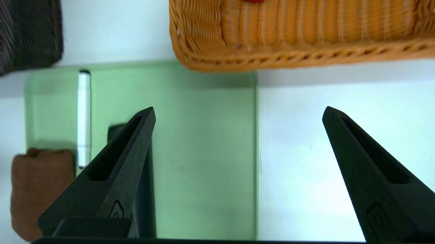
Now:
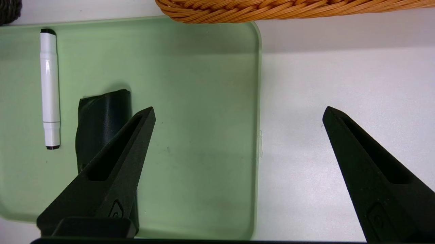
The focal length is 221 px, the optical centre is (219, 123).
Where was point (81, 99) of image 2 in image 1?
[109, 127]
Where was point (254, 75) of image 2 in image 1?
[253, 105]
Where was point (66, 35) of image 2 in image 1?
[98, 75]
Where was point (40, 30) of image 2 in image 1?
[79, 70]
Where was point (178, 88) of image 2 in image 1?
[190, 117]
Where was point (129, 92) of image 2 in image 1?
hidden
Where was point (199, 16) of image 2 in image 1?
[208, 66]
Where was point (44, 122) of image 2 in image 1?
[78, 146]
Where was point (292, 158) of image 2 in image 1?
[288, 174]
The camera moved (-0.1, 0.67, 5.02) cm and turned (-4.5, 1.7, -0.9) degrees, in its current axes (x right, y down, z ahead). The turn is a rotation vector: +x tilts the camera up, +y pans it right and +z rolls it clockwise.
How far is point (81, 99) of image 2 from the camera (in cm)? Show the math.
Same point in image 1: (109, 127)
Lens distortion: small
With the camera's turn undone = (109, 127) rotated by (4.5, -1.7, 0.9) degrees = (101, 108)
Shift in x = 101 - 81 = 20 px
Pixels from centre = 101 - 219 = -118 px
Depth = (focal length * move right - pixels from centre * move ahead) / shift = (221 * (-0.1) - (-118) * 5.02) / 20 = (-22.1 - (-592.36)) / 20 = 570.26 / 20 = 28.5 cm
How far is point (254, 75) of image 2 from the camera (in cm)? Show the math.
Same point in image 1: (253, 105)
Lens distortion: small
With the camera's turn undone = (253, 105) rotated by (4.5, -1.7, 0.9) degrees = (247, 88)
Shift in y = 88 - 75 = 13 px
Pixels from centre = 88 - 123 = -35 px
Depth = (focal length * move down - pixels from centre * move ahead) / shift = (221 * 0.67 - (-35) * 5.02) / 13 = (148.07 - (-175.7)) / 13 = 323.77 / 13 = 24.9 cm
